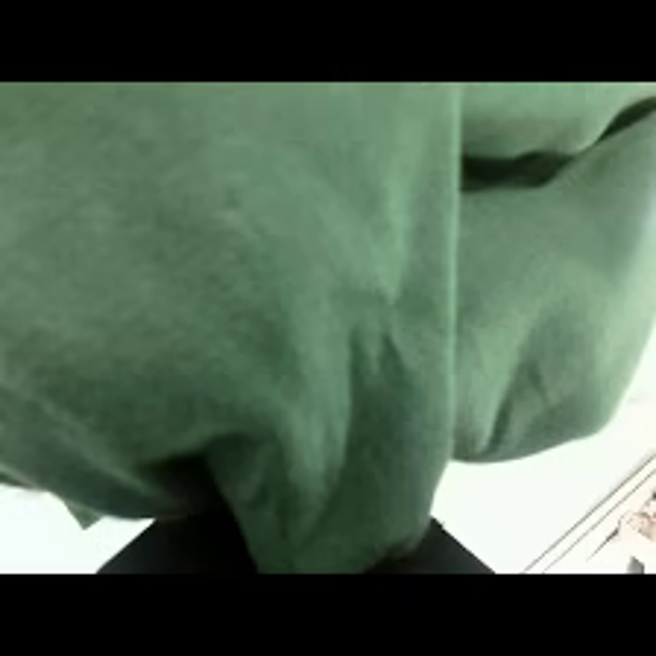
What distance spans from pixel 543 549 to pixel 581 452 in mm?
61

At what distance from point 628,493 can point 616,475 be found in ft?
0.079

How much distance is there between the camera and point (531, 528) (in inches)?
15.50

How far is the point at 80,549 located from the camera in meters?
0.207

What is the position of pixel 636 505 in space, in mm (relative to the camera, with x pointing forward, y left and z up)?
(466, -220, -110)

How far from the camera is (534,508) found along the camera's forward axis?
1.278 ft

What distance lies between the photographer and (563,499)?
0.411 m

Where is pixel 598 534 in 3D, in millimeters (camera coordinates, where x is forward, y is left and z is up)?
(445, -185, -124)

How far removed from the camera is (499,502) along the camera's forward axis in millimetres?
362

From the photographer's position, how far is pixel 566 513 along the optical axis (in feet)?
1.374

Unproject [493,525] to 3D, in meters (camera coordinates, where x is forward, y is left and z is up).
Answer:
(0.364, -0.097, -0.097)

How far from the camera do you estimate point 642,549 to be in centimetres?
45.0

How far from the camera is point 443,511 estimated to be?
33.0cm

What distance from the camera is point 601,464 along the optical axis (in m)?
0.434
